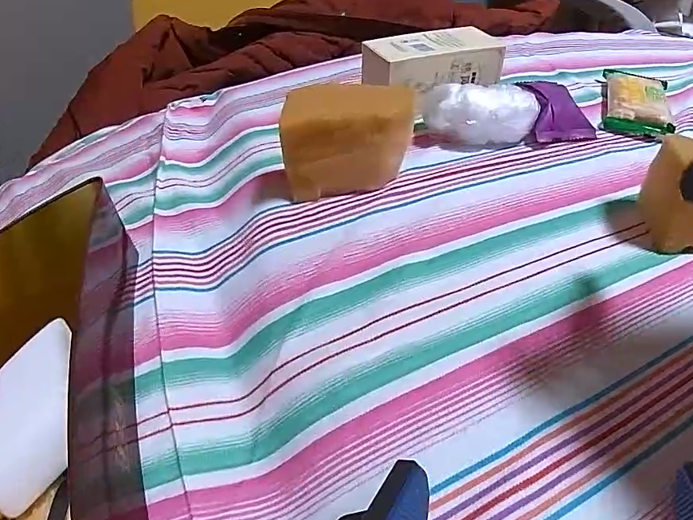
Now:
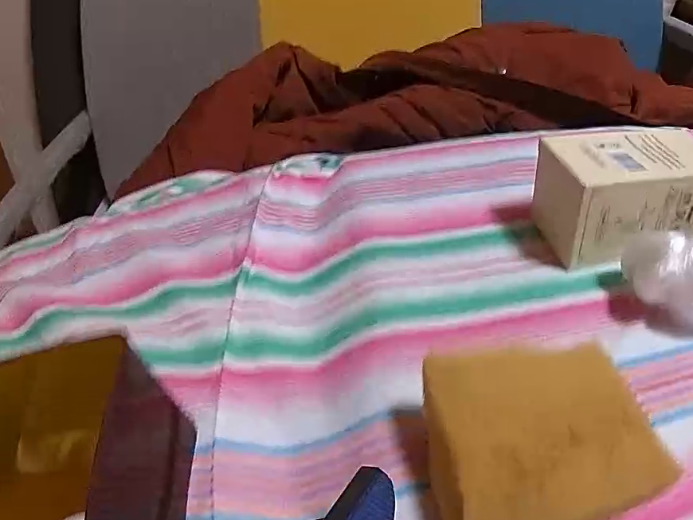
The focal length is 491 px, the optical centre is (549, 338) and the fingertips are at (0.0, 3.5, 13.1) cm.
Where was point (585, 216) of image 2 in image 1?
[393, 83]
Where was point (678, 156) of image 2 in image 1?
[461, 40]
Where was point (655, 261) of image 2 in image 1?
[439, 101]
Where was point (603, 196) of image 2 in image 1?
[403, 68]
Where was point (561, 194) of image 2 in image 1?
[378, 74]
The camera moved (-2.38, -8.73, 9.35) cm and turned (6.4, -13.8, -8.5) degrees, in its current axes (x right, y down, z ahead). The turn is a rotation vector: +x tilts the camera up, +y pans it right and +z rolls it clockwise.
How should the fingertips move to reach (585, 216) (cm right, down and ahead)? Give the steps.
Same point in image 1: (393, 83)
Lens distortion: too large to triangulate
Estimated depth ≈ 21.7 cm
Right of the camera = (x - centre x) · depth / focal length = (585 - 549) · 21.7 / 491 = 1.6 cm
Down from the camera = (y - centre y) · depth / focal length = (216 - 338) · 21.7 / 491 = -5.4 cm
Offset = (right, down, depth) - fingertips = (1.6, -5.4, 21.7) - (0.0, 3.5, 13.1) = (1.6, -8.9, 8.6) cm
Is that point where the fingertips would close? no
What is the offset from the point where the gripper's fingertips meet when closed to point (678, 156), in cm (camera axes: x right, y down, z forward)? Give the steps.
Same point in image 1: (461, 40)
Lens distortion: too large to triangulate
Estimated depth ≈ 23.8 cm
Right of the camera ≈ 6.8 cm
Down from the camera ≈ -9.5 cm
Offset = (right, down, depth) - fingertips = (6.8, -9.5, 23.8) - (0.0, 3.5, 13.1) = (6.8, -13.0, 10.7) cm
Is that point where the fingertips would close? no
